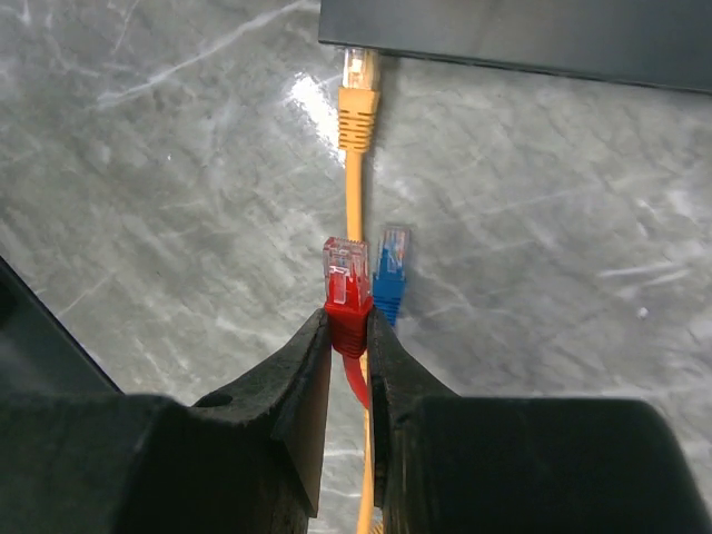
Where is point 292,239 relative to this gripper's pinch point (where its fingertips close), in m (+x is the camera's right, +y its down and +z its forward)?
(-0.027, -0.029, 0.045)

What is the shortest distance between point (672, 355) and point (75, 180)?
0.910 feet

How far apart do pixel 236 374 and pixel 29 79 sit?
6.71 inches

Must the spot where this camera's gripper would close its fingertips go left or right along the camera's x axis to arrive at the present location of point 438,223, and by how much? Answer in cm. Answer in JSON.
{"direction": "right", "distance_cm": 3.5}

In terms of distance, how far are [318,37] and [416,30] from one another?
34 millimetres

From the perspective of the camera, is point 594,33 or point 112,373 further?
point 112,373

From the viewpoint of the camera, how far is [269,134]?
181 mm

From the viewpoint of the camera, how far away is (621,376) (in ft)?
0.583

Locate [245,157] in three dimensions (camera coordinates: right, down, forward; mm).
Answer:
(-51, -46, 187)

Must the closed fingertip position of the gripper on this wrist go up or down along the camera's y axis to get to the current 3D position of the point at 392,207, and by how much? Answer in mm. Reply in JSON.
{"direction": "up", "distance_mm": 42}

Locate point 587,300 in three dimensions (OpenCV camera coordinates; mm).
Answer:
(88, 14, 171)

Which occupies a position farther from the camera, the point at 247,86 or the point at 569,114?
the point at 247,86

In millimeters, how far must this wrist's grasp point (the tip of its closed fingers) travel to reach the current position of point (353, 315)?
16

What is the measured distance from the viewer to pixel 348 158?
6.54 inches

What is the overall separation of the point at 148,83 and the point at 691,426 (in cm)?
26.9

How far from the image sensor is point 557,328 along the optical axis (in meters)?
0.178

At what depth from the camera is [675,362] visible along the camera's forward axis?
17.0cm

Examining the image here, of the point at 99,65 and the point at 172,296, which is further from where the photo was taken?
the point at 172,296

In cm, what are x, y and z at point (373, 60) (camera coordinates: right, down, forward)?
(0.3, -7.1, 15.2)

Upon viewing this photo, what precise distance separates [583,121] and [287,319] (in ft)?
0.485

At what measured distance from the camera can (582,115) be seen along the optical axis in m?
0.150

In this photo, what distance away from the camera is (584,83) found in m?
0.147

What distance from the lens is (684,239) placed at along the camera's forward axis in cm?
15.5

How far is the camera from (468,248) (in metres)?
0.176

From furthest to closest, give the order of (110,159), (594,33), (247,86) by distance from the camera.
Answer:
(110,159), (247,86), (594,33)

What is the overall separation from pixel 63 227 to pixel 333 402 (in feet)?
0.544

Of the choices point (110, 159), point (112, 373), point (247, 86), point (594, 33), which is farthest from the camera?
point (112, 373)
